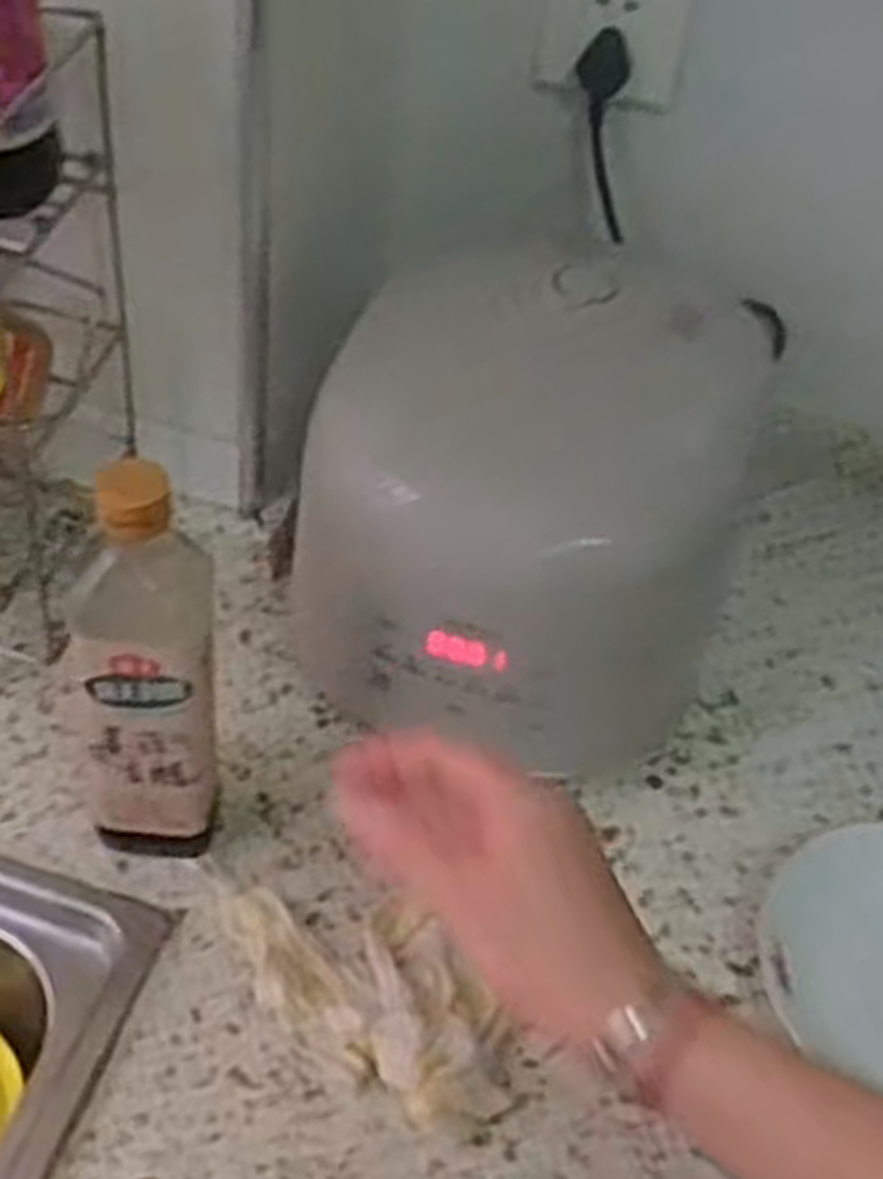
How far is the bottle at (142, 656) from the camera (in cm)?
66.4
